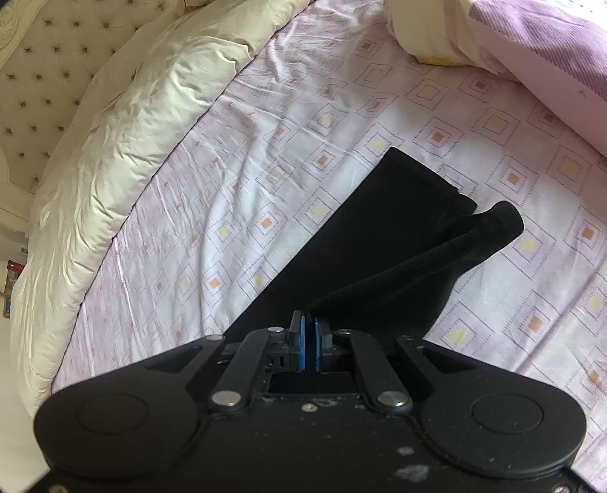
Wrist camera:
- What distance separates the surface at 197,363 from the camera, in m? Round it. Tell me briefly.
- Roughly 0.07m from the viewpoint.
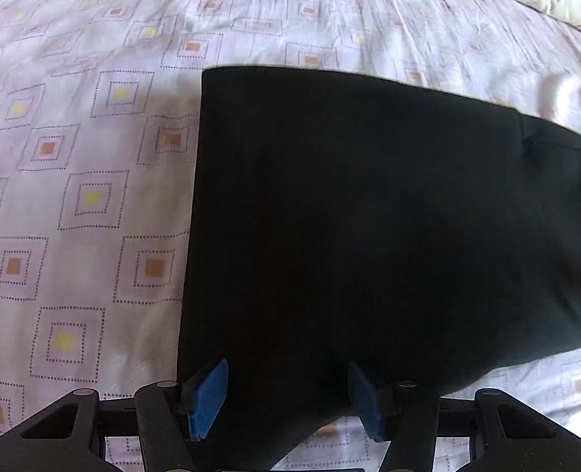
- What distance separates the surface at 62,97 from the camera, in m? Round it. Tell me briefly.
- Roughly 0.22m from the viewpoint.
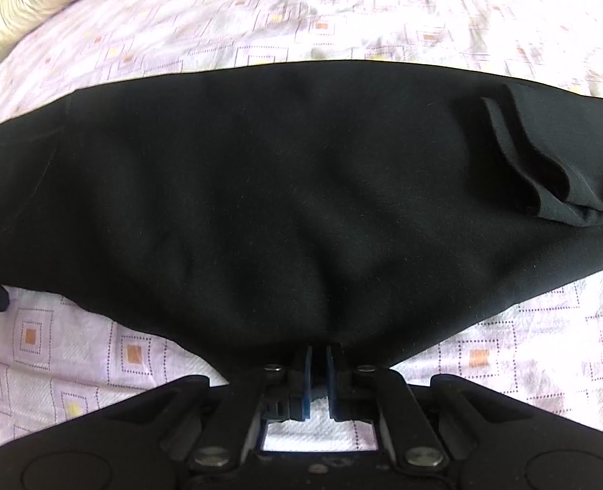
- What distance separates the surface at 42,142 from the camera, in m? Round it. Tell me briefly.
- Roughly 0.22m from the viewpoint.
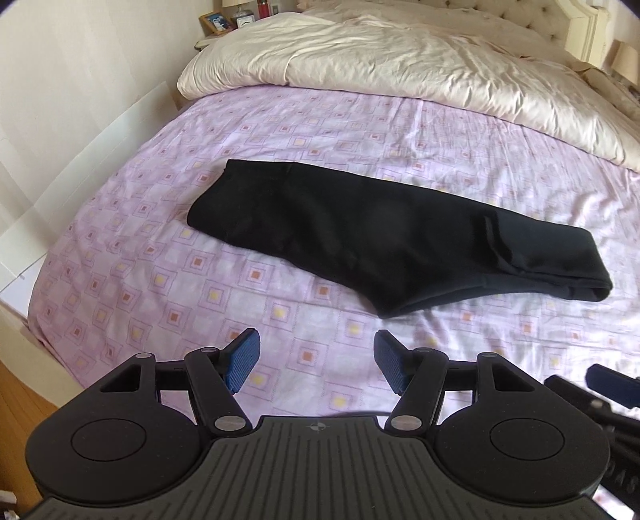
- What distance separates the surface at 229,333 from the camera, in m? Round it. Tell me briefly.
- Roughly 0.33m from the viewpoint.
